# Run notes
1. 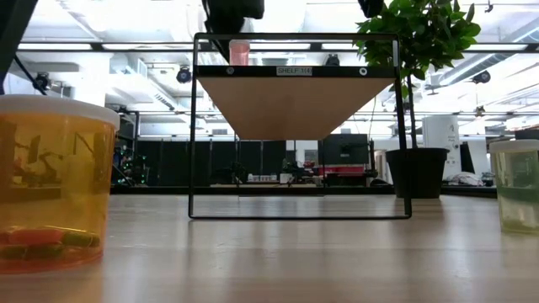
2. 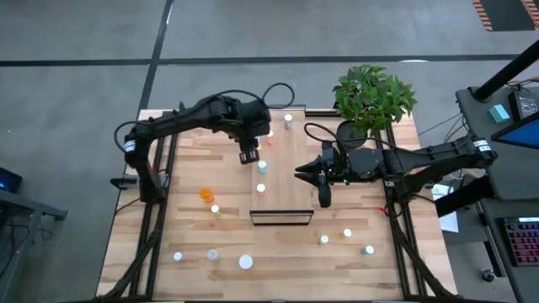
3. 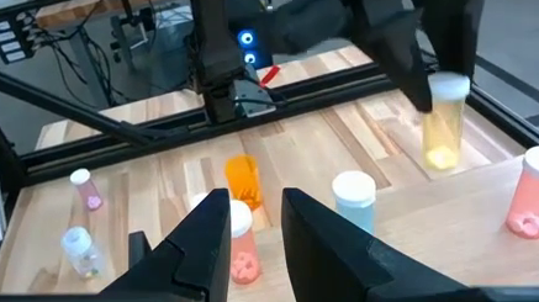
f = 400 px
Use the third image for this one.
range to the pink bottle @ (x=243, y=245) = 25.8 centimeters
